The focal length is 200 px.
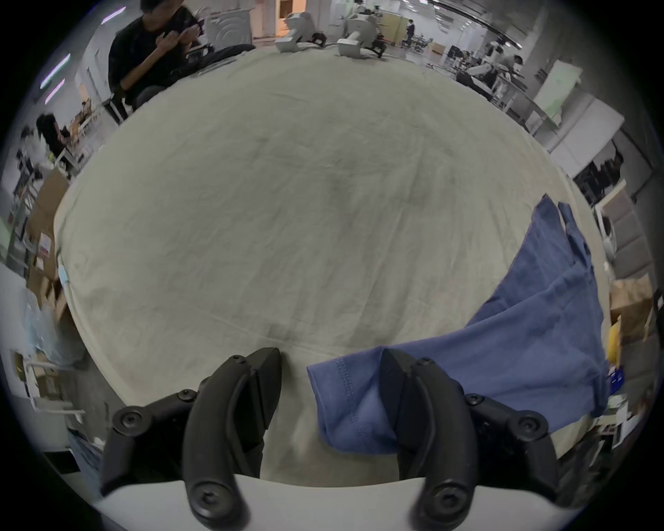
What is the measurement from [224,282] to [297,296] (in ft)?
0.15

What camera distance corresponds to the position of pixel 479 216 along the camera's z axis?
0.499 feet

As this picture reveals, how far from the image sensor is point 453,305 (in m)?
0.12

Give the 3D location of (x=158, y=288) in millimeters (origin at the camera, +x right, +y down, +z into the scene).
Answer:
(-121, 15, 102)

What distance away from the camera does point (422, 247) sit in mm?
131

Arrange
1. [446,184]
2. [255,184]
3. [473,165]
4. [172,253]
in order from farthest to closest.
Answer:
[473,165] > [446,184] > [255,184] > [172,253]

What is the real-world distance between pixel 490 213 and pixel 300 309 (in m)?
0.21

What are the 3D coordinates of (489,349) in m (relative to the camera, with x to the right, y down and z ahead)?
(0.144, 0.076, 0.131)

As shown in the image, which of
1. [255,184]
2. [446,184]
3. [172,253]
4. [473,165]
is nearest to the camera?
[172,253]

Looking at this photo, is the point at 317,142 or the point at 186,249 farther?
the point at 317,142

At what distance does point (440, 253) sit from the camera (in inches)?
5.14

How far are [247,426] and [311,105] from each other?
0.974 ft

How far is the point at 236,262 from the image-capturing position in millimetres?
115

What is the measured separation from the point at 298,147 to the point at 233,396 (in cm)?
18.5

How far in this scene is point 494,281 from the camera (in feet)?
0.42

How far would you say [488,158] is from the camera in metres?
0.21

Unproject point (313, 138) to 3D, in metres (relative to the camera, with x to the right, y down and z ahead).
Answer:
(-0.017, -0.122, 0.161)

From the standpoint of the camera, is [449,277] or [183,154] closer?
[449,277]

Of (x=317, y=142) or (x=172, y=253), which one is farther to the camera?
(x=317, y=142)

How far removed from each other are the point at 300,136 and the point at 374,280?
5.98 inches

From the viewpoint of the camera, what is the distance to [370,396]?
0.364 ft

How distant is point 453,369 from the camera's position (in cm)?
12.7
